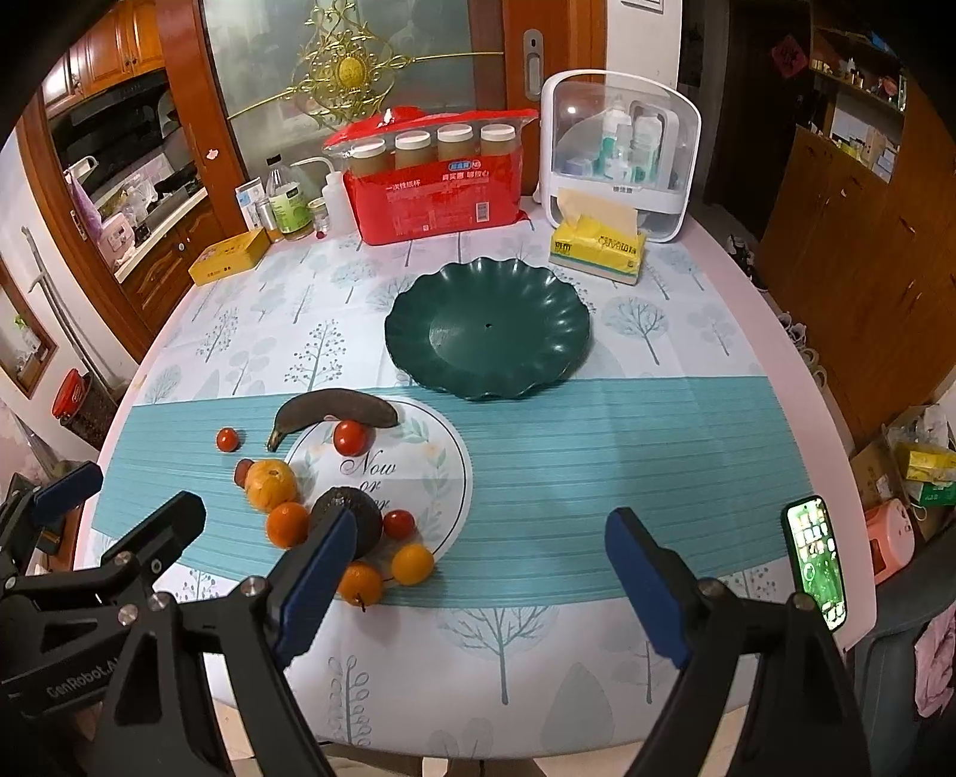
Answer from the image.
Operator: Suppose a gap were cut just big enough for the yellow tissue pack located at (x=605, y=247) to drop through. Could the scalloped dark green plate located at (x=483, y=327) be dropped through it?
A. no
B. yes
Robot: A
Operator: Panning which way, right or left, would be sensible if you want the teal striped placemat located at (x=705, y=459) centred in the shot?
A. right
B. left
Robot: A
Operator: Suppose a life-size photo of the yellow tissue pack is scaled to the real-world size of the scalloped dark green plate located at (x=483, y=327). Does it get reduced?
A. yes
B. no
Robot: B
